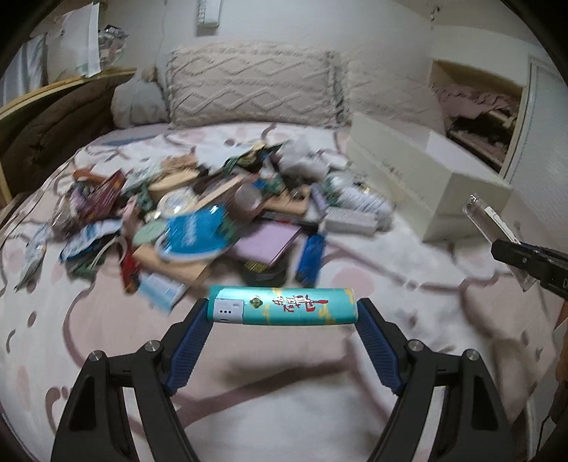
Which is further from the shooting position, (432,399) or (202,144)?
(202,144)

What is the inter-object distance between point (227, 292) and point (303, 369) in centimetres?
8.0

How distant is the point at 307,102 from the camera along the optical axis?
71.4cm

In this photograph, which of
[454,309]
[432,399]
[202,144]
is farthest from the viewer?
[202,144]

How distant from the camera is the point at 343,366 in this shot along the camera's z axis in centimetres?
13.6

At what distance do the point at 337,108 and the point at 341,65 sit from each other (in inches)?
8.34

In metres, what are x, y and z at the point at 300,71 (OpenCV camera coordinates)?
(0.073, -0.663, 0.645)

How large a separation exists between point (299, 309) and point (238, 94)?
2.621ft

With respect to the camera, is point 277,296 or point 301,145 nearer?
point 277,296

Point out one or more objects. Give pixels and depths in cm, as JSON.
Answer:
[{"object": "teal tube", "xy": [282, 306], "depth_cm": 10.7}]

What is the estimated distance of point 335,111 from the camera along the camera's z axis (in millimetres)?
768

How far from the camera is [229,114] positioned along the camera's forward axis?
2.211ft

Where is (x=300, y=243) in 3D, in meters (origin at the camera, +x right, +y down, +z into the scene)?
(0.021, 0.000, 0.241)

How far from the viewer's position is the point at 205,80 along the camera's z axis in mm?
582

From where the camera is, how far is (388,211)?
258 millimetres

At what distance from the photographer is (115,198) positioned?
0.23 m

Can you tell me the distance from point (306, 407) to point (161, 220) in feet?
0.81

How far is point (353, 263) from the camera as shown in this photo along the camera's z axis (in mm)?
224
